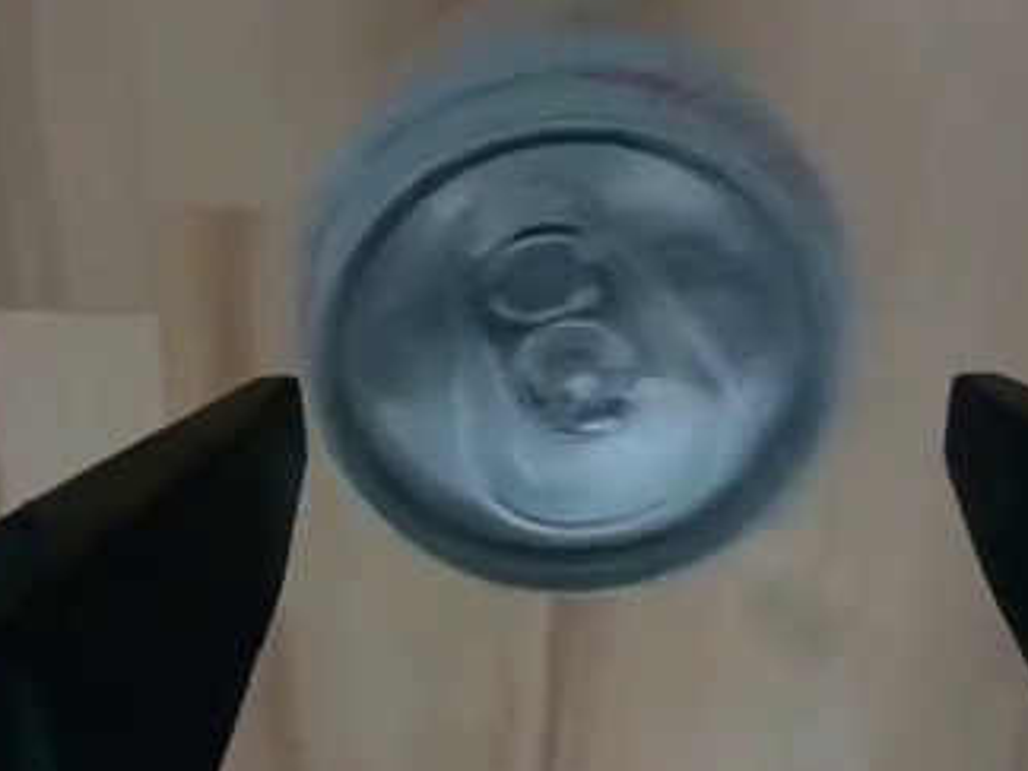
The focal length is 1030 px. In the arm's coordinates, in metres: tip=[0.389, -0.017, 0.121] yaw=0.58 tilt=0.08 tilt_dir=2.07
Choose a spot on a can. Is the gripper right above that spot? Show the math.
Can: at (572, 299)
Spot straight below the gripper: (615, 429)
Error right in the picture ≈ -0.005 m
Error up in the picture ≈ 0.016 m
Picture right, in the arm's axes = (cos(yaw), sin(yaw)) = (cos(0.58), sin(0.58)) = (0.836, 0.548)
Picture up, in the arm's axes = (-sin(yaw), cos(yaw)) = (-0.548, 0.836)
Move = error right × picture right + error up × picture up = -0.005 × (0.836, 0.548) + 0.016 × (-0.548, 0.836) = (-0.013, 0.011) m
Target = tip + move = (0.389, -0.017) + (-0.013, 0.011) = (0.376, -0.006) m
Length of the move = √((-0.013)² + 0.011²) = 0.017 m
Lined up (within 0.02 m)? 0.017 < 0.02, so yes
